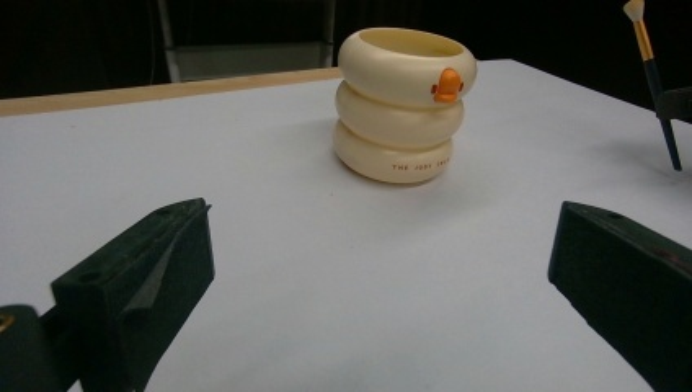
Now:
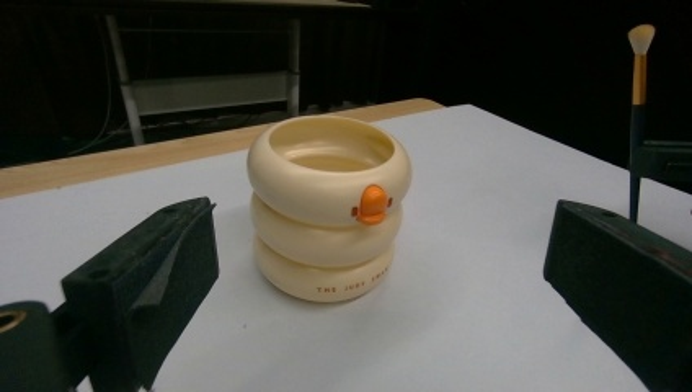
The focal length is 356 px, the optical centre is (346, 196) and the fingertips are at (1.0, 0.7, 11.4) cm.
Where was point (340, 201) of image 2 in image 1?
[421, 80]
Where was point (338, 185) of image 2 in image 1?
[420, 68]
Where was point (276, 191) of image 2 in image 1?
[367, 73]
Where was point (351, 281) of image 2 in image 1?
[421, 162]
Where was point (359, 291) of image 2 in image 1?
[425, 175]
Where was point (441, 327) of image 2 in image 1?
[494, 207]
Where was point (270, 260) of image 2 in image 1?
[351, 144]
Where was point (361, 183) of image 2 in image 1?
[439, 66]
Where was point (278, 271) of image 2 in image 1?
[358, 154]
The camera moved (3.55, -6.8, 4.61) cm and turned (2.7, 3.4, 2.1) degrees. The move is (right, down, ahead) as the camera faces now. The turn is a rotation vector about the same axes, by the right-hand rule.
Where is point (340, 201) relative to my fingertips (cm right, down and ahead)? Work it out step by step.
Same point in image 1: (421, 80)
Lens distortion: small
Corrected for the turn = (421, 80) rotated by (-2.7, -3.4, -2.1) degrees = (394, 97)
Shift in y = 97 - 201 = -104 px
Pixels from centre = 97 - 196 = -99 px
Depth = (focal length × move down - pixels from centre × move ahead) / shift = (356 × (-6.8) - (-99) × 4.61) / (-104) = (-2420.8 - (-456.39)) / (-104) = -1964.41 / (-104) = 18.9 cm
Right of the camera = (x - centre x) × depth / focal length = (340 - 346) × 18.9 / 356 = -0.3 cm
Down from the camera = (y - centre y) × depth / focal length = (201 - 196) × 18.9 / 356 = 0.3 cm
Offset = (right, down, depth) - fingertips = (-0.3, 0.3, 18.9) - (1.0, 0.7, 11.4) = (-1.3, -0.4, 7.5) cm
Would closing now pinch that exact spot? no
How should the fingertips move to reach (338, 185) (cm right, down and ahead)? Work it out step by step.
Same point in image 1: (420, 68)
Lens distortion: small
Corrected for the turn = (420, 68) rotated by (-2.7, -3.4, -2.1) degrees = (393, 86)
Shift in y = 86 - 185 = -99 px
Pixels from centre = 86 - 196 = -110 px
Depth = (focal length × move down - pixels from centre × move ahead) / shift = (356 × (-6.8) - (-110) × 4.61) / (-99) = (-2420.8 - (-507.1)) / (-99) = -1913.7 / (-99) = 19.3 cm
Right of the camera = (x - centre x) × depth / focal length = (338 - 346) × 19.3 / 356 = -0.4 cm
Down from the camera = (y - centre y) × depth / focal length = (185 - 196) × 19.3 / 356 = -0.6 cm
Offset = (right, down, depth) - fingertips = (-0.4, -0.6, 19.3) - (1.0, 0.7, 11.4) = (-1.4, -1.3, 7.9) cm
Would closing now pinch that exact spot? no
